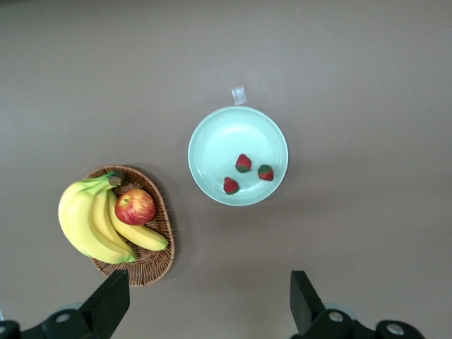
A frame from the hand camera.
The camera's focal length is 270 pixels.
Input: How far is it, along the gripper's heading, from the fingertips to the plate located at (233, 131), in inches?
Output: ~15.6 in
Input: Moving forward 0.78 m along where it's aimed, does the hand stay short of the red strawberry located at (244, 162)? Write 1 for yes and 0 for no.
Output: 0
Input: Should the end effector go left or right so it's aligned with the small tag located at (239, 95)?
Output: right
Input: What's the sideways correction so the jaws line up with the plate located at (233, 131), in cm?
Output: 2.0 cm right
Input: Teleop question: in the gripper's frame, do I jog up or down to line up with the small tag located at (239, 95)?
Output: up
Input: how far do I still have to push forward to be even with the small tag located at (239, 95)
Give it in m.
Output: ~0.391 m
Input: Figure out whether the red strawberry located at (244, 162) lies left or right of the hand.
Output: right
